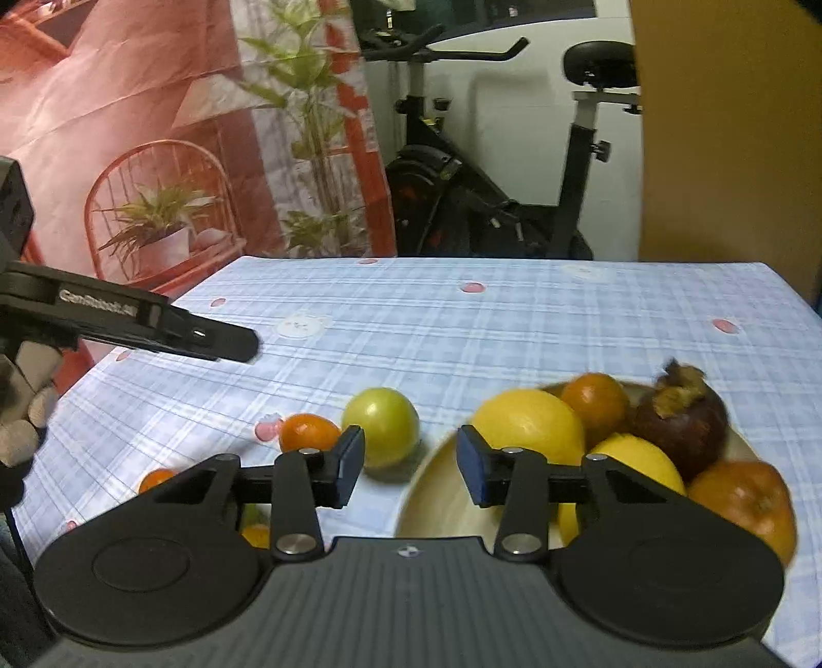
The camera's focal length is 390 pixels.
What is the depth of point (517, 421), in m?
0.171
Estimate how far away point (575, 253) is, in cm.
97.7
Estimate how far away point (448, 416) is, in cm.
25.5
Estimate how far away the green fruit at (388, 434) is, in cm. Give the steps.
Real span ~ 4.6 cm
Edges: (360, 391), (404, 459)
Apparent span = sqrt((404 - 360)**2 + (459 - 391)**2) = 81 px
Distance from the camera = focal length * real span / apparent span = 390 * 4.6 / 81 = 22.1 cm
